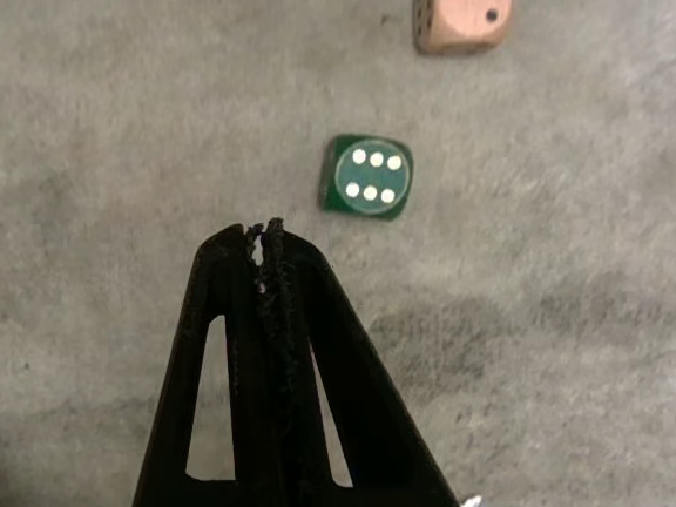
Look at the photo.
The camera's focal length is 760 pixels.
Give me the depth of point 56,143. A rough figure will do.
Answer: About 0.48 m from the camera.
More than 0.82 m between the camera and point 379,214?
Answer: no
Point 409,154 from point 379,214, distance? A rough figure will do.
Answer: I get 0.04 m.
So how far away from us is point 399,217 in this picture? A rough figure will do.
Answer: It's 0.52 m away.
Please verify whether the lens is less than 0.4 m from point 257,141.
Answer: no
Length of the straight line joining point 110,166 and point 399,217? A rough figure will do.
Answer: Around 0.19 m.
What's the distance to point 495,251 from the camera position? A rough figure will do.
Answer: Around 0.53 m.
From the camera, how far is point 110,166? A rough figure will do.
Answer: That's 0.48 m.
